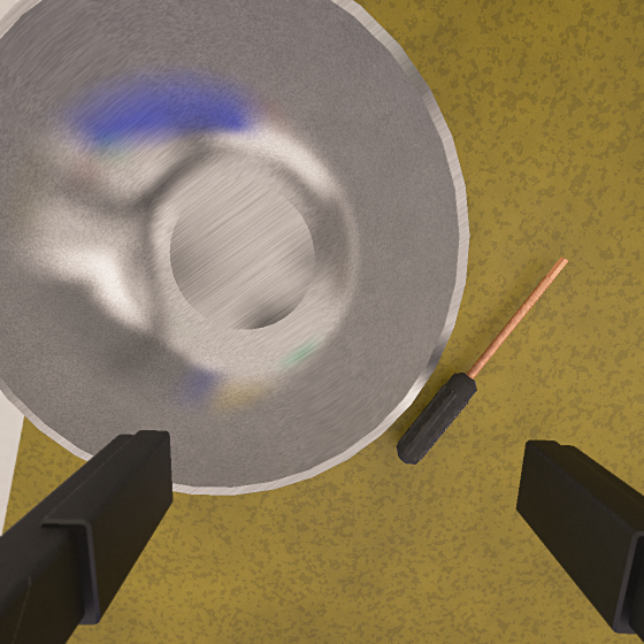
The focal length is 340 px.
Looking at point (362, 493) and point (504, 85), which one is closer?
point (504, 85)

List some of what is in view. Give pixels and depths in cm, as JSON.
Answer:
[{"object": "screwdriver", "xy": [460, 386], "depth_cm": 15.4}, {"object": "bowl", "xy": [222, 231], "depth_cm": 15.0}]

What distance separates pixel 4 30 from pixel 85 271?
0.247 feet

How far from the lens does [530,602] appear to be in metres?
0.19

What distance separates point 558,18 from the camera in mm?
138

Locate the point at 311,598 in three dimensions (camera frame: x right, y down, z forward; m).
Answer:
(-0.006, 0.156, 0.190)

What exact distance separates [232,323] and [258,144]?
0.08 metres

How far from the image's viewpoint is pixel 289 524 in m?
0.18

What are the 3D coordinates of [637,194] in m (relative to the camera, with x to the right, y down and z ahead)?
(0.141, -0.057, 0.149)

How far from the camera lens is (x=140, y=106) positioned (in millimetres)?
123

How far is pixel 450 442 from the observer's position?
172 millimetres

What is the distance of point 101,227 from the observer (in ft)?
0.45

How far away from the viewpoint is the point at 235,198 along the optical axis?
0.485 feet

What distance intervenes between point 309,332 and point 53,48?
0.13 m

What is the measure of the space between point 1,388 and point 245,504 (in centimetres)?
12.1

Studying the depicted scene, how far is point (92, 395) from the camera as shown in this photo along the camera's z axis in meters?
0.13

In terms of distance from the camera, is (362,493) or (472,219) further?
(362,493)

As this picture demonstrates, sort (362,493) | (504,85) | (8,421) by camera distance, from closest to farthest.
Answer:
1. (504,85)
2. (362,493)
3. (8,421)
